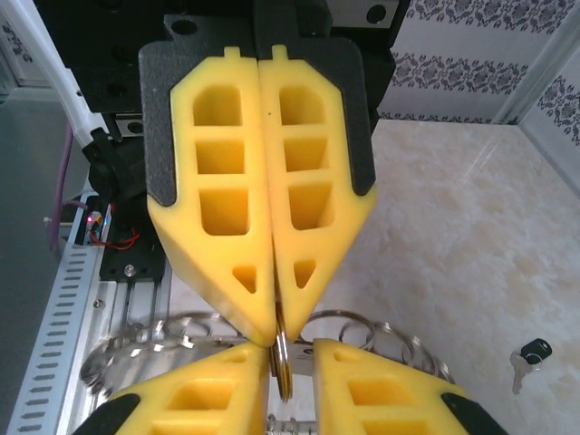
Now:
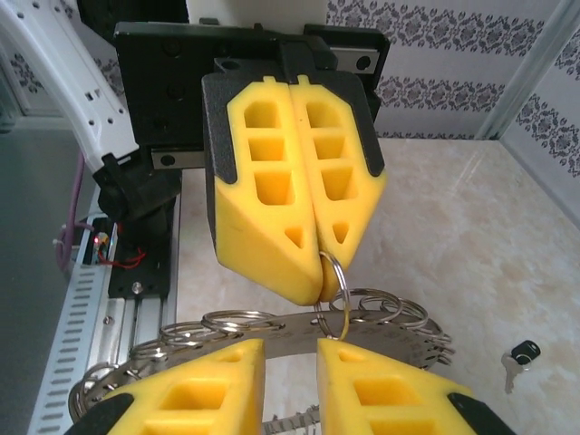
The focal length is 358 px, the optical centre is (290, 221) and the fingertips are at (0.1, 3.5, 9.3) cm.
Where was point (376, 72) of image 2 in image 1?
[393, 27]
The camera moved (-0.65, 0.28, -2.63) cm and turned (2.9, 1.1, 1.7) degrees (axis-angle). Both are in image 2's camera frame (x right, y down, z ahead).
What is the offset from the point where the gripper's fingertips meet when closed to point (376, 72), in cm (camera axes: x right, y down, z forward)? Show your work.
Match in image 1: (393, 27)
Lens distortion: small
Corrected for the turn = (393, 27) rotated by (-2.9, -1.1, -1.7) degrees = (378, 48)
Shift in y = 48 − 72 = -24 px
Pixels from centre = 48 − 221 = -173 px
Depth = (focal length × move down − pixels from centre × move ahead) / shift = (358 × 0.28 − (-173) × (-2.63)) / (-24) = (100.24 − 454.99) / (-24) = -354.75 / (-24) = 14.8 cm
Right of the camera = (x − centre x) × depth / focal length = (376 − 290) × 14.8 / 358 = 3.6 cm
Down from the camera = (y − centre y) × depth / focal length = (72 − 221) × 14.8 / 358 = -6.2 cm
From the fingertips = (right, down, depth) − fingertips = (3.6, -6.2, 14.8) − (0.1, 3.5, 9.3) = (3.5, -9.7, 5.5) cm
Would closing now pinch that exact spot? no
